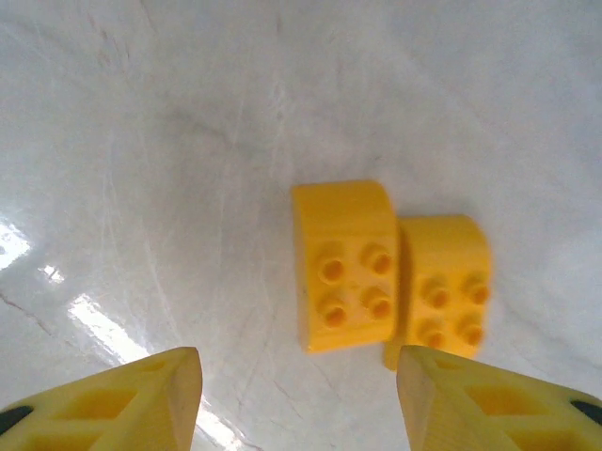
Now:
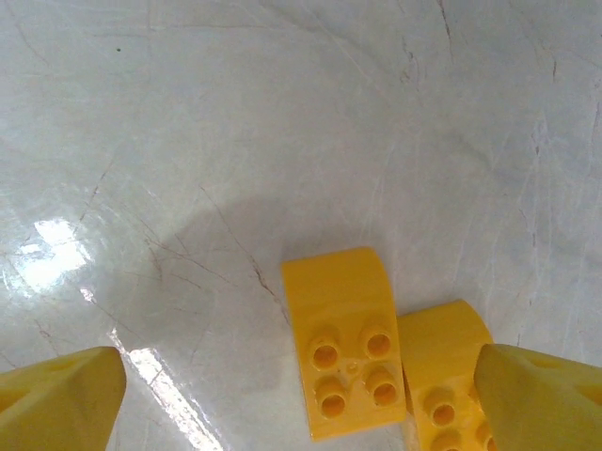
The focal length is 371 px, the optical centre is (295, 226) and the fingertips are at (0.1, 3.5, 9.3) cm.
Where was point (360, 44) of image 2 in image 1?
[37, 29]
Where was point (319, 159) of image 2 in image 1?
[29, 164]
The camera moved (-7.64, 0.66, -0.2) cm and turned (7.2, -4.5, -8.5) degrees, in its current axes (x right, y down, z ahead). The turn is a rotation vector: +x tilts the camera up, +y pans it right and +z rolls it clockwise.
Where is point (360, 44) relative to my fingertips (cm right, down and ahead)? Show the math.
In image 1: (37, 29)
Lens distortion: small
With the camera's turn undone = (37, 29) rotated by (-7.2, 4.5, 8.5) degrees = (116, 63)
Shift in x = 116 - 360 = -244 px
Pixels from centre = 116 - 295 = -179 px
Depth = (focal length * move right - pixels from centre * move ahead) / shift = (371 * (-7.64) - (-179) * (-0.2)) / (-244) = (-2834.44 - 35.8) / (-244) = -2870.24 / (-244) = 11.8 cm
Right of the camera = (x - centre x) * depth / focal length = (360 - 295) * 11.8 / 371 = 2.1 cm
Down from the camera = (y - centre y) * depth / focal length = (44 - 226) * 11.8 / 371 = -5.8 cm
From the fingertips = (right, down, depth) - fingertips = (2.1, -5.8, 11.8) - (0.1, 3.5, 9.3) = (2.0, -9.3, 2.5) cm
If I closed now, would that point be between the fingertips? no
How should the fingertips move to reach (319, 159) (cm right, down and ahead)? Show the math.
In image 1: (29, 164)
Lens distortion: small
With the camera's turn undone = (29, 164) rotated by (-7.2, 4.5, 8.5) degrees = (83, 179)
Shift in x = 83 - 319 = -236 px
Pixels from centre = 83 - 295 = -212 px
Depth = (focal length * move right - pixels from centre * move ahead) / shift = (371 * (-7.64) - (-212) * (-0.2)) / (-236) = (-2834.44 - 42.4) / (-236) = -2876.84 / (-236) = 12.2 cm
Right of the camera = (x - centre x) * depth / focal length = (319 - 295) * 12.2 / 371 = 0.8 cm
Down from the camera = (y - centre y) * depth / focal length = (159 - 226) * 12.2 / 371 = -2.2 cm
From the fingertips = (right, down, depth) - fingertips = (0.8, -2.2, 12.2) - (0.1, 3.5, 9.3) = (0.7, -5.7, 2.9) cm
If I closed now, would that point be between the fingertips? no
